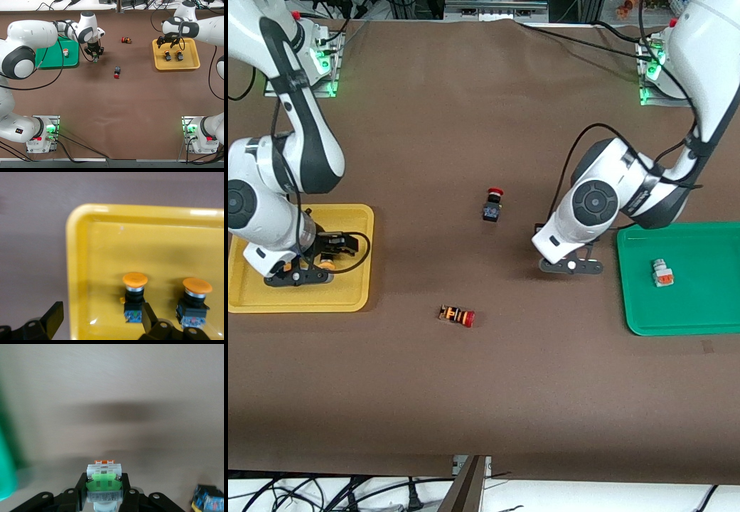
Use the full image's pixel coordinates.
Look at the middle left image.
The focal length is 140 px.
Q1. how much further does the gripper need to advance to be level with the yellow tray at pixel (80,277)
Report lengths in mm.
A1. The approach depth from the fingertips to the yellow tray at pixel (80,277) is about 61 millimeters.

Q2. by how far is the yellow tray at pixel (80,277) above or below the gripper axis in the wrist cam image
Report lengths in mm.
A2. The up/down move of the end effector in its own frame that lines it up with the yellow tray at pixel (80,277) is 19 millimeters up.

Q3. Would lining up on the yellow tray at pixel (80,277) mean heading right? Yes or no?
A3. no

